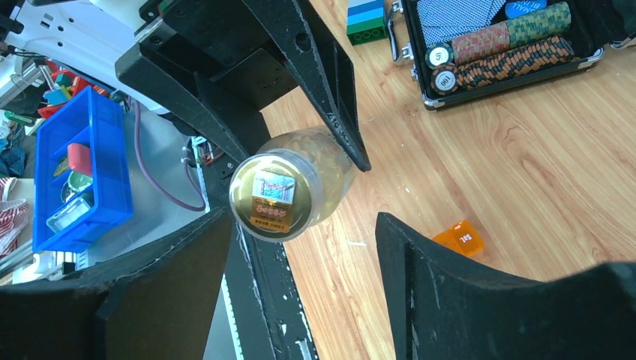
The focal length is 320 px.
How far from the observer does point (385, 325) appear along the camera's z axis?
1.376 feet

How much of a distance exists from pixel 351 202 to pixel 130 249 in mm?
485

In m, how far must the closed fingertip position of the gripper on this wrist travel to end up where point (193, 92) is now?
0.092

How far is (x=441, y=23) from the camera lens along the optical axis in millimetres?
485

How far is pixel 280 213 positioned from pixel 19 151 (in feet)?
4.318

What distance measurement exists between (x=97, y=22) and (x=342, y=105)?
404 mm

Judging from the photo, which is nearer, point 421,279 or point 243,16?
point 421,279

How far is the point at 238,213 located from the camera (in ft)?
0.469

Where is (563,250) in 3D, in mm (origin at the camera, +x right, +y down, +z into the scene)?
(284, 82, 364)

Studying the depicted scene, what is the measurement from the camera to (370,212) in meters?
0.474

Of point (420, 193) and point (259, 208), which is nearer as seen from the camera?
point (259, 208)

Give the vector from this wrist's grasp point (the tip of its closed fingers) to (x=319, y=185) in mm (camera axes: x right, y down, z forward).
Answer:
(8, -15, -8)

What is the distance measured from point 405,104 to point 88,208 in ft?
2.136

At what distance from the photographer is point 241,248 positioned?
1.789 feet

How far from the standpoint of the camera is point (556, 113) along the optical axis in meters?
0.408

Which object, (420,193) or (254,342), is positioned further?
(254,342)

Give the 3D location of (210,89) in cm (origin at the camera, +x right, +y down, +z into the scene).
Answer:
(-6.1, -5.2, 18.9)

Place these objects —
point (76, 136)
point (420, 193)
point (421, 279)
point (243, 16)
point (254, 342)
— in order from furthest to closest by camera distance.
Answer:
point (76, 136) > point (254, 342) > point (420, 193) > point (243, 16) > point (421, 279)

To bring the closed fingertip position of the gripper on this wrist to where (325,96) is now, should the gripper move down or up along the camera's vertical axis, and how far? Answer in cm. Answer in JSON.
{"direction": "up", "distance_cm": 6.1}

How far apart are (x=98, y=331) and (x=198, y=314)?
0.169 feet

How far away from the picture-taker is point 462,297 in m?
0.059

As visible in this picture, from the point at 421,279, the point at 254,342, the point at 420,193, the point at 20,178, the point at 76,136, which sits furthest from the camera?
the point at 20,178

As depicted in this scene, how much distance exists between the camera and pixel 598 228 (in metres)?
0.356

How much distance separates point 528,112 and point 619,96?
0.308 feet

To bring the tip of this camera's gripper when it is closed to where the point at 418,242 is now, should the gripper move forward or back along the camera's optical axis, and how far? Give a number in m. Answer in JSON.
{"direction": "back", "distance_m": 0.047}

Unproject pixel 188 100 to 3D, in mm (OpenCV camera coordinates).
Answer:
(-69, -42, 175)

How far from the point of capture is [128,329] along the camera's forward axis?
70mm
